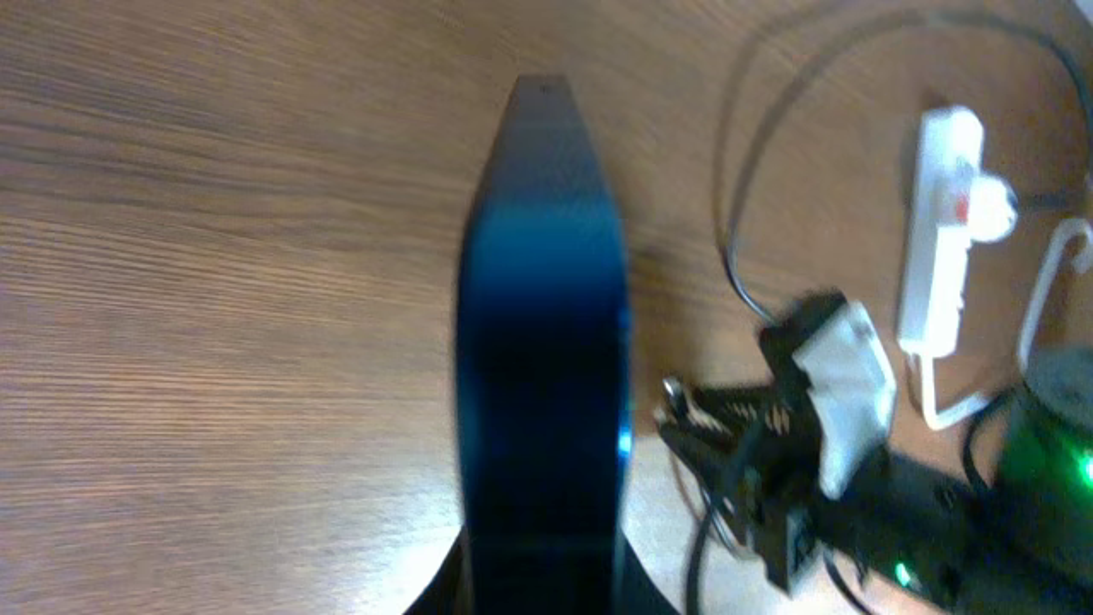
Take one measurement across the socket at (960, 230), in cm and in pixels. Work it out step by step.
True span ≈ 20.8 cm
Endpoints: (948, 354), (973, 116)
Span in pixels = √((973 − 948)² + (354 − 116)²) = 239 px
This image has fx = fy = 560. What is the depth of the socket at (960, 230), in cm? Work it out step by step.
Distance = focal length × true span ÷ span in pixels = 560 × 20.8 ÷ 239 = 48.7 cm
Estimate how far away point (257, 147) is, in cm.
21.1
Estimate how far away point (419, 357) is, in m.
0.255
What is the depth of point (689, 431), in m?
0.315
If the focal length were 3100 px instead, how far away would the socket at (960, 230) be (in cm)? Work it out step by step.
Distance = focal length × true span ÷ span in pixels = 3100 × 20.8 ÷ 239 = 269.8 cm
